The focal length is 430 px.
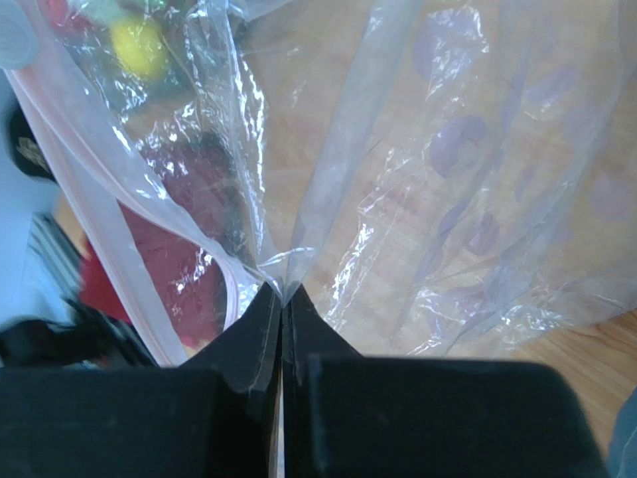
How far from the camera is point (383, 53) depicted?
354mm

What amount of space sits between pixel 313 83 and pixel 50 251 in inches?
27.50

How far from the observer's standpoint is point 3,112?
2.137 feet

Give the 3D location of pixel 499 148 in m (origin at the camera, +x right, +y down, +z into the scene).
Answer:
(0.125, -0.063, 0.308)

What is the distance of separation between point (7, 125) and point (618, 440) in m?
0.824

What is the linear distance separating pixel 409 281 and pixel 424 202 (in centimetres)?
6.5

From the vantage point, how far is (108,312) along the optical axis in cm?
57.5

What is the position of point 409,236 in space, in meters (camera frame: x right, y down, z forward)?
(0.073, -0.002, 0.354)

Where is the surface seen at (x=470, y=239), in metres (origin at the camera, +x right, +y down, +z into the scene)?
(0.111, 0.001, 0.327)

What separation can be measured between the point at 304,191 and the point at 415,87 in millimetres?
136

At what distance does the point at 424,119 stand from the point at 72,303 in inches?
27.69

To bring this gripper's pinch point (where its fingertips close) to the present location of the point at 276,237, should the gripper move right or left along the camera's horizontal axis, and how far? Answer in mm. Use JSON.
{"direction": "left", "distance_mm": 30}

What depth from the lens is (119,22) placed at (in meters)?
0.413

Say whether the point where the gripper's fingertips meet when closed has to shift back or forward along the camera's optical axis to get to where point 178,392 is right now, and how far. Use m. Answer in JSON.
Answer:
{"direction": "back", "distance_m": 0.117}

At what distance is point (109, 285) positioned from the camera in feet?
1.873

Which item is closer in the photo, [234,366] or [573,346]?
[234,366]

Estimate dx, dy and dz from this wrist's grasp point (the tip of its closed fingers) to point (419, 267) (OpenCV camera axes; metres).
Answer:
(0.094, 0.007, 0.202)

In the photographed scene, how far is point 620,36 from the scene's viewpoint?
10.37 inches

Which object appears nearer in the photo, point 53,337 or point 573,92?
point 573,92

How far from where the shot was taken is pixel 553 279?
0.970ft

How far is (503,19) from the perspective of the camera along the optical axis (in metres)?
0.298

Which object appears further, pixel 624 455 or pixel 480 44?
pixel 480 44

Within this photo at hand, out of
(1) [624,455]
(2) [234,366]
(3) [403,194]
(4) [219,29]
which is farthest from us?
(4) [219,29]

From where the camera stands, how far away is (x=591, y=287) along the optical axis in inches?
11.14

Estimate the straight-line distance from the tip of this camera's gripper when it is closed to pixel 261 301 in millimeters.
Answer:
31

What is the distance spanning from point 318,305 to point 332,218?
8.5cm

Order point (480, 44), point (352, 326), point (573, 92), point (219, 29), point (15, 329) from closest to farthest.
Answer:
1. point (573, 92)
2. point (480, 44)
3. point (352, 326)
4. point (219, 29)
5. point (15, 329)
